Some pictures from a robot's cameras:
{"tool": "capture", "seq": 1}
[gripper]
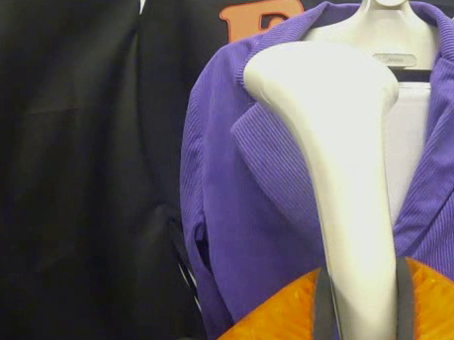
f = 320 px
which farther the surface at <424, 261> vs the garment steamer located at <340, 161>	the surface at <424, 261>
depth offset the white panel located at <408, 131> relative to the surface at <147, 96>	-845 millimeters
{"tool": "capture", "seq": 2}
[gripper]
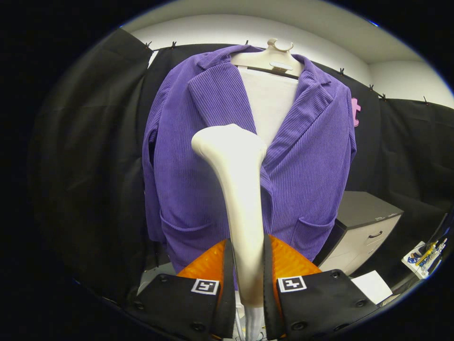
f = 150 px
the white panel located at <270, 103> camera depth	252 millimeters
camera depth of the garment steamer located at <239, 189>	132 millimeters
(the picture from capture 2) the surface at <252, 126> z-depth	244 millimeters
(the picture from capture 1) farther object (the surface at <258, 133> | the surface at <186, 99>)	the surface at <186, 99>
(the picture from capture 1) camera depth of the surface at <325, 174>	129 millimeters
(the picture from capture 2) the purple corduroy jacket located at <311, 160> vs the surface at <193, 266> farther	the purple corduroy jacket located at <311, 160>
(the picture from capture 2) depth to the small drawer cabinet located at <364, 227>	315 millimeters
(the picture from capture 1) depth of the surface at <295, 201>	302 millimeters
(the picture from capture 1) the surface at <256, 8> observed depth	1018 millimeters
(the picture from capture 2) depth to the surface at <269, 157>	253 millimeters
